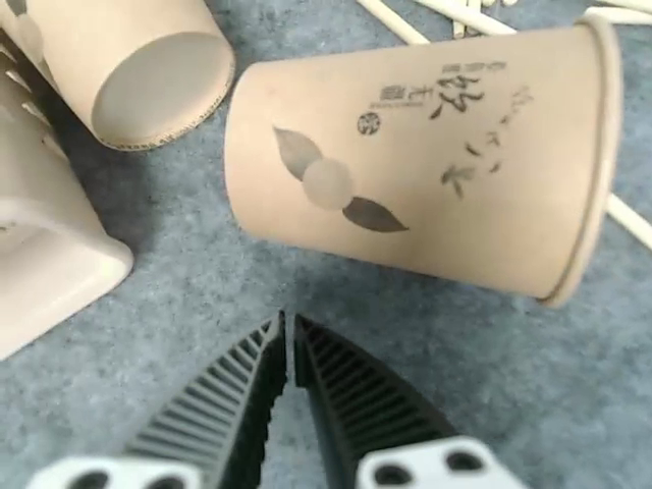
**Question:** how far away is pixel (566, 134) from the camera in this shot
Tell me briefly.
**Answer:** 9.6 cm, roughly.

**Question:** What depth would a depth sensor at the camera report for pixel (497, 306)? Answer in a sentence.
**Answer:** I'd estimate 15.3 cm.

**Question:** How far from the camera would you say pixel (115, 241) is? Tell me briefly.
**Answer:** Looks like 14.7 cm.

